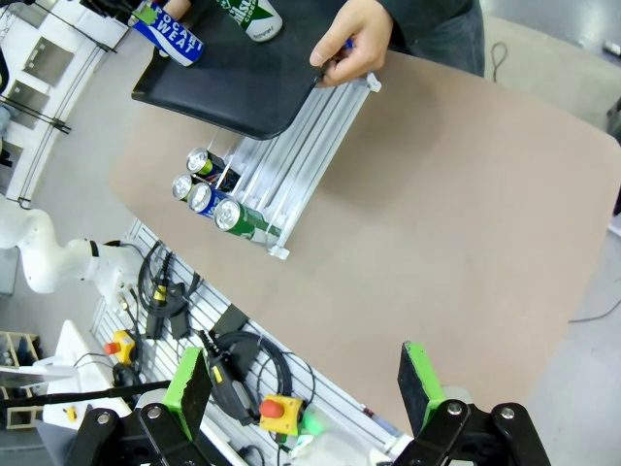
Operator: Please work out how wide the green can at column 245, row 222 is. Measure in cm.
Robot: 4.6 centimeters.
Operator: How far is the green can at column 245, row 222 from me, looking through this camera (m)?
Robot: 0.536 meters.
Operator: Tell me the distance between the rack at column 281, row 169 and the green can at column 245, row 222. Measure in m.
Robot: 0.180 meters.
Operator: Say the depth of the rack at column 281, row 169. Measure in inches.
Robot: 26.4 inches.
